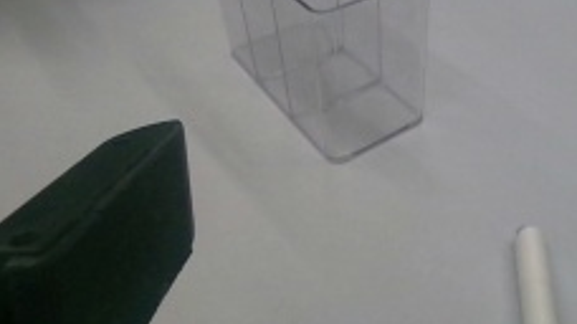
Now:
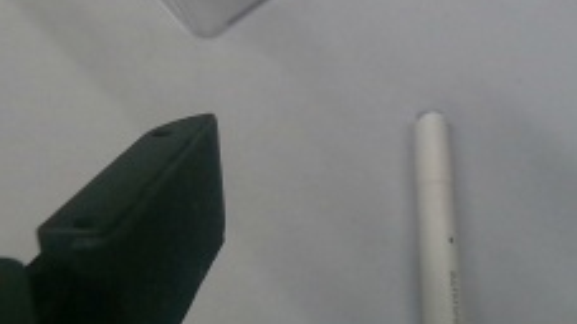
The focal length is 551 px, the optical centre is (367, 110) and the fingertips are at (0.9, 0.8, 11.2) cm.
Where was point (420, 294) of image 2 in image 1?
out of view
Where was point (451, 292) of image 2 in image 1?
out of view
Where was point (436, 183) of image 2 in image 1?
[539, 282]
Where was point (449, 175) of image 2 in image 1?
[549, 278]
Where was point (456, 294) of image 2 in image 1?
out of view
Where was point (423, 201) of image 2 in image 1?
[527, 298]
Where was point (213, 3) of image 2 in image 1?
[343, 139]
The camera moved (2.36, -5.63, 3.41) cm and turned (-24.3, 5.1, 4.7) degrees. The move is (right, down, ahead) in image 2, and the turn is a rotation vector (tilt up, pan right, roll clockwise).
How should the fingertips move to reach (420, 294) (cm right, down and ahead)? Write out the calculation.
In image 1: out of view, so can't triangulate
Depth ≈ 18.0 cm
Right of the camera = (x − centre x) × depth ÷ focal length = (420 − 367) × 18.0 ÷ 551 = 1.7 cm
Down from the camera = (y − centre y) × depth ÷ focal length = (294 − 110) × 18.0 ÷ 551 = 6.0 cm
Offset = (right, down, depth) − fingertips = (1.7, 6.0, 18.0) − (0.9, 0.8, 11.2) = (0.8, 5.2, 6.8) cm
Between the fingers? no
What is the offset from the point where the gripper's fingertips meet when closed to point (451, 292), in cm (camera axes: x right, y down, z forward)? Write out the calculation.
In image 1: out of view, so can't triangulate
Depth ≈ 17.1 cm
Right of the camera = (x − centre x) × depth ÷ focal length = (451 − 367) × 17.1 ÷ 551 = 2.6 cm
Down from the camera = (y − centre y) × depth ÷ focal length = (292 − 110) × 17.1 ÷ 551 = 5.6 cm
Offset = (right, down, depth) − fingertips = (2.6, 5.6, 17.1) − (0.9, 0.8, 11.2) = (1.7, 4.8, 5.9) cm
Between the fingers? no
